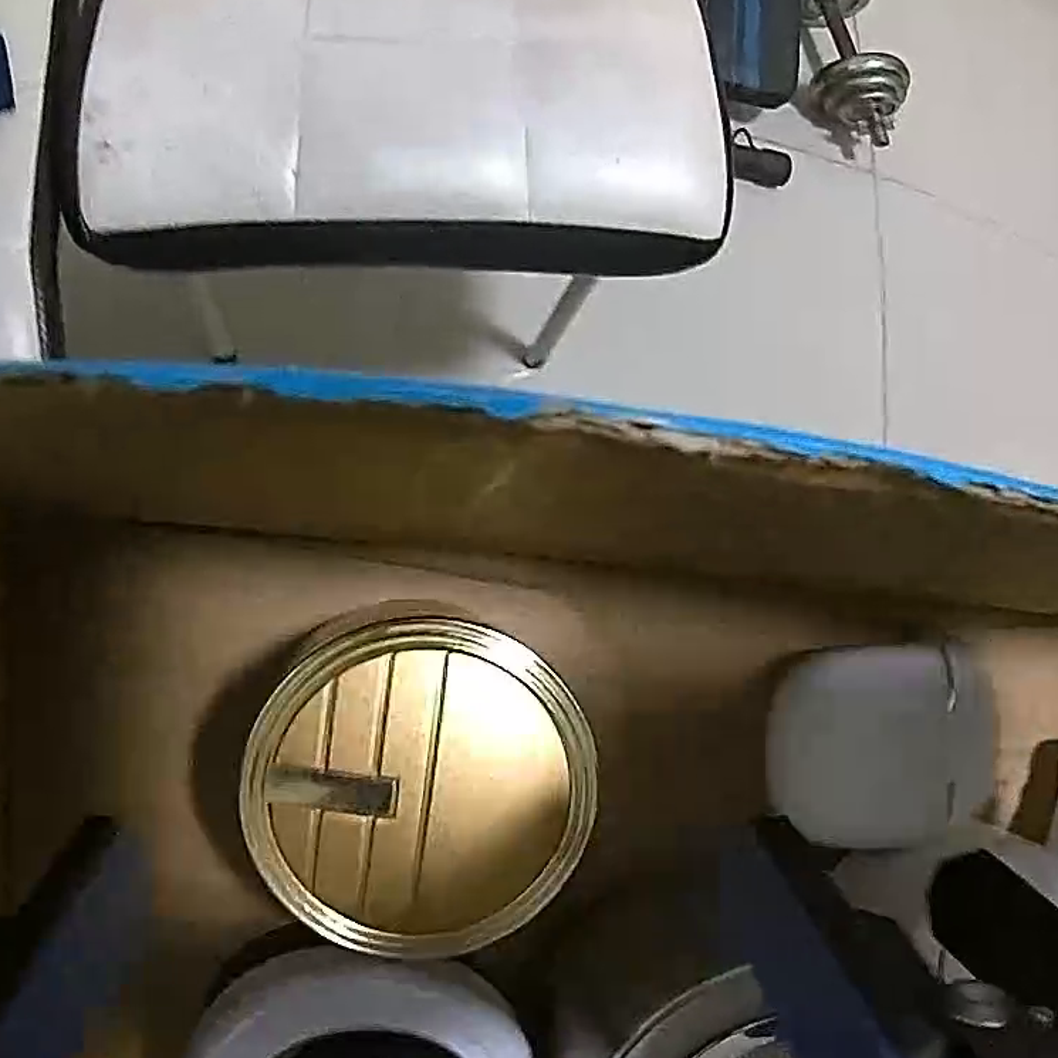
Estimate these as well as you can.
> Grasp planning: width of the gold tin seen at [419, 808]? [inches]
2.4 inches
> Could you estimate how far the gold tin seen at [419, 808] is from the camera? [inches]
5.6 inches
